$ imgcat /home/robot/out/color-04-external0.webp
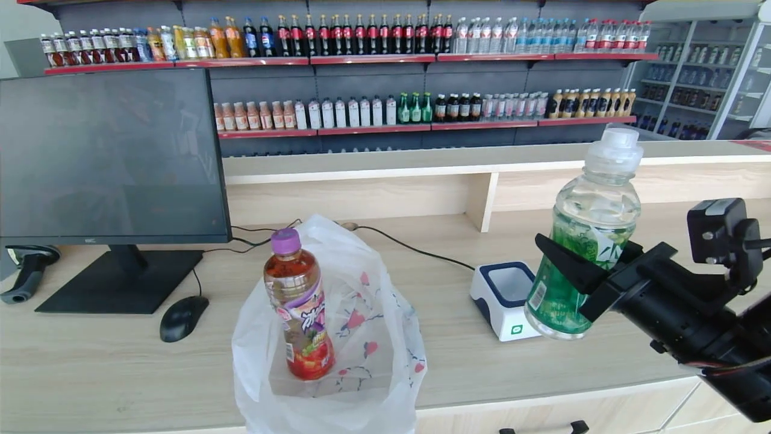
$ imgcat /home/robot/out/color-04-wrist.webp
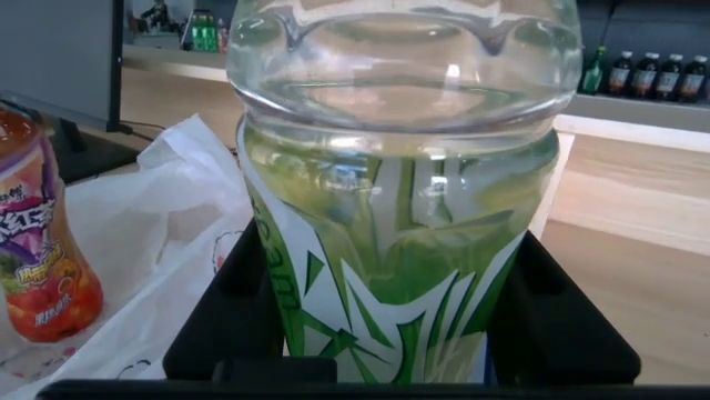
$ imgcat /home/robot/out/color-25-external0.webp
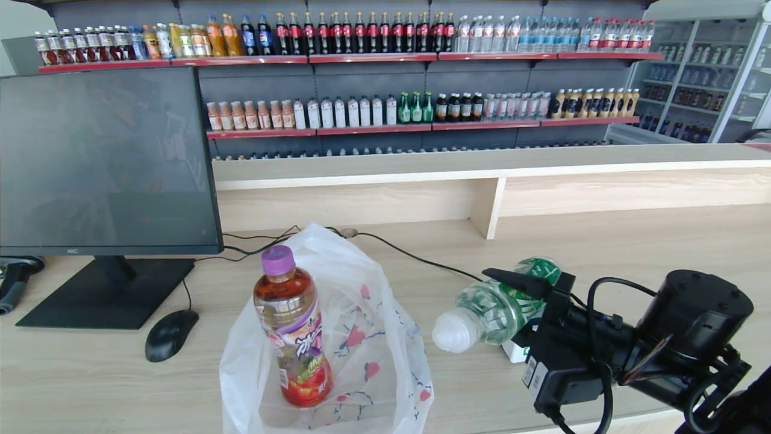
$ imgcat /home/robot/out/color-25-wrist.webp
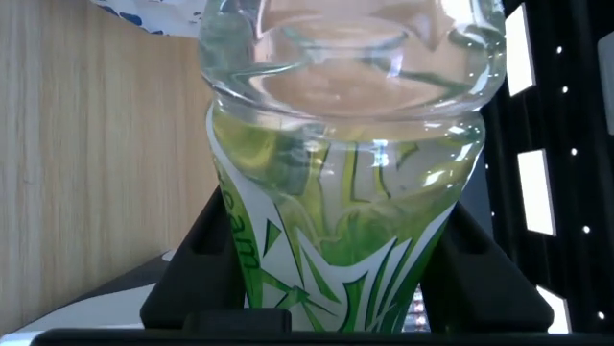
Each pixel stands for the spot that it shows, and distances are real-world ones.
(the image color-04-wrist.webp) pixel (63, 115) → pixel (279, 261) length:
24.9 inches
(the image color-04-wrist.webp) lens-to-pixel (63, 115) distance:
21.1 inches
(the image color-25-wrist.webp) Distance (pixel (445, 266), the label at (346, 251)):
1.0 inches
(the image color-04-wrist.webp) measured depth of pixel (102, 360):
9.2 inches
